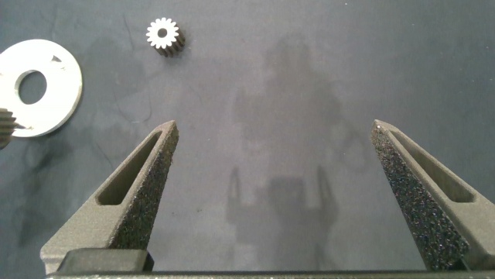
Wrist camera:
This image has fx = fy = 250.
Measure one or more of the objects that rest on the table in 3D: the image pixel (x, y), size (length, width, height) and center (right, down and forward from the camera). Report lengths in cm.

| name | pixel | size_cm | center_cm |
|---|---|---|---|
| small metal gear | [163, 34] | [4.6, 4.0, 2.6] | [-10.8, -13.5, 33.1] |

